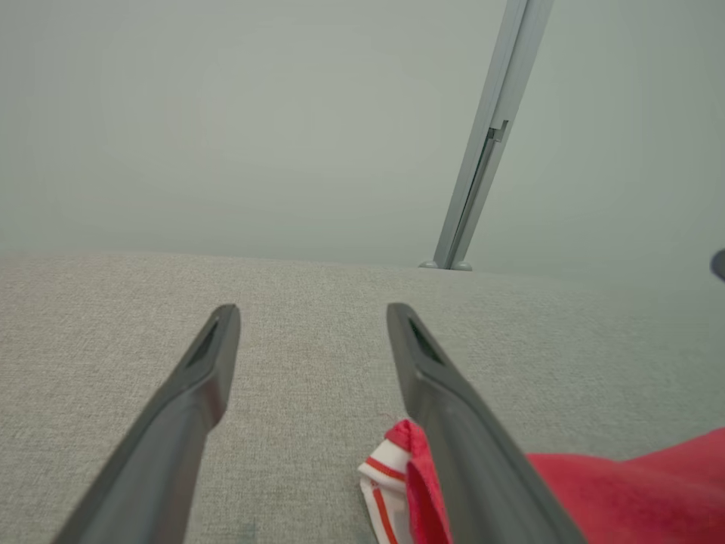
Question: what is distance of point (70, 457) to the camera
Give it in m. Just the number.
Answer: 0.160

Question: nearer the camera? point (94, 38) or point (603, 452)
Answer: point (603, 452)

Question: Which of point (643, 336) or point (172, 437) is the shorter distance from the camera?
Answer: point (172, 437)

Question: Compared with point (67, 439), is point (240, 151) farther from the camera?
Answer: Yes

